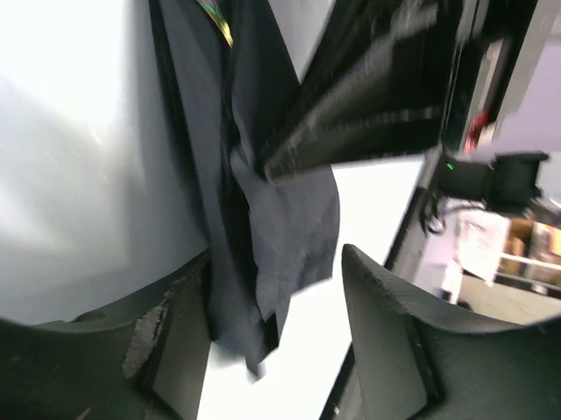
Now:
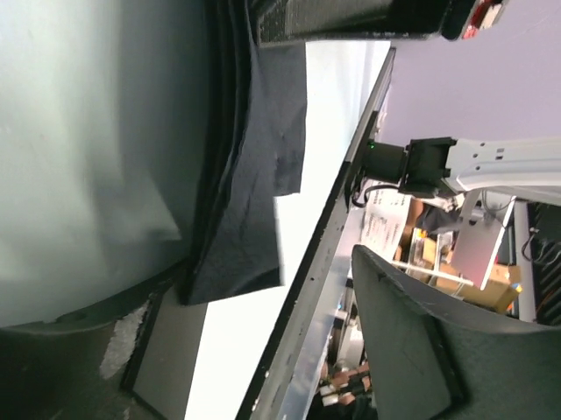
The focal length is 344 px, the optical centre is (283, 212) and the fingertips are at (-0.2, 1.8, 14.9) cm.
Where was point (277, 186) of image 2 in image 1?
[303, 283]
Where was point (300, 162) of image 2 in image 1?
[331, 249]
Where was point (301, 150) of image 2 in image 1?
[334, 236]
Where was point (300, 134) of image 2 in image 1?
[331, 223]
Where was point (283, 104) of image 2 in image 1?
[308, 207]
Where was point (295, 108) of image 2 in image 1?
[323, 204]
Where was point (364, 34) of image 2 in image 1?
[364, 158]
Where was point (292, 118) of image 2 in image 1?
[321, 213]
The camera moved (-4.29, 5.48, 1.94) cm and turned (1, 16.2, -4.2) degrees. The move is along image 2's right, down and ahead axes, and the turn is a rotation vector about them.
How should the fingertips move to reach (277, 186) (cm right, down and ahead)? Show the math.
Same point in image 1: (303, 283)
Lens distortion: small
With the camera's turn undone = (303, 283) rotated by (-1, -16.2, 4.2) degrees = (199, 289)
Parallax in y = 289 - 186 = 103 px
Pixels from centre = 289 - 212 = 77 px
Depth = (focal length * move down - pixels from centre * move ahead) / parallax = (344 * 5.48 - 77 * 1.94) / 103 = (1885.12 - 149.38) / 103 = 1735.74 / 103 = 16.9 cm
Right of the camera = (x - centre x) * depth / focal length = (277 - 283) * 16.9 / 344 = -0.3 cm
Down from the camera = (y - centre y) * depth / focal length = (186 - 212) * 16.9 / 344 = -1.3 cm
From the fingertips = (right, down, depth) - fingertips = (-0.3, -1.3, 16.9) - (-0.2, 1.8, 14.9) = (-0.1, -3.1, 2.0) cm
Between the fingers? no
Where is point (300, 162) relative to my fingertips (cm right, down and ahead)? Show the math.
Same point in image 1: (331, 249)
Lens distortion: small
With the camera's turn undone = (331, 249) rotated by (-1, -16.2, 4.2) degrees = (230, 255)
Parallax in y = 255 - 162 = 93 px
Pixels from centre = 255 - 212 = 43 px
Depth = (focal length * move down - pixels from centre * move ahead) / parallax = (344 * 5.48 - 43 * 1.94) / 93 = (1885.12 - 83.42) / 93 = 1801.7 / 93 = 19.4 cm
Right of the camera = (x - centre x) * depth / focal length = (300 - 283) * 19.4 / 344 = 1.0 cm
Down from the camera = (y - centre y) * depth / focal length = (162 - 212) * 19.4 / 344 = -2.8 cm
From the fingertips = (right, down, depth) - fingertips = (1.0, -2.8, 19.4) - (-0.2, 1.8, 14.9) = (1.2, -4.6, 4.5) cm
Between the fingers? no
